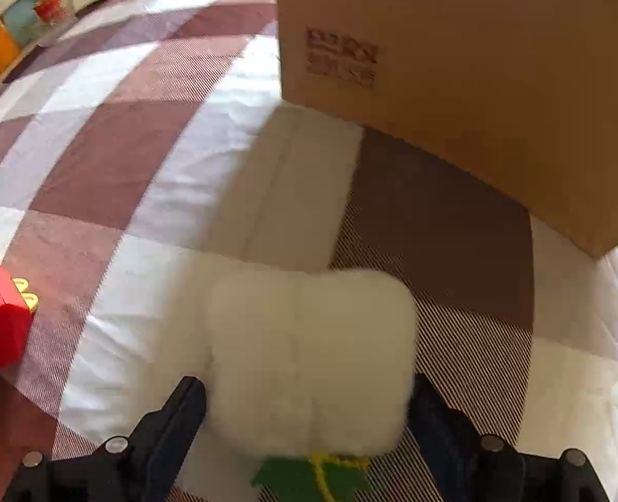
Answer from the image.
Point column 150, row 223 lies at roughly 5.7 inches from the camera.
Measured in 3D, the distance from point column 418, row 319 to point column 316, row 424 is 2.4 inches.
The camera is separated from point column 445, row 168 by 6.3 inches.
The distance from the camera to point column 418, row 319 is 4.9 inches.
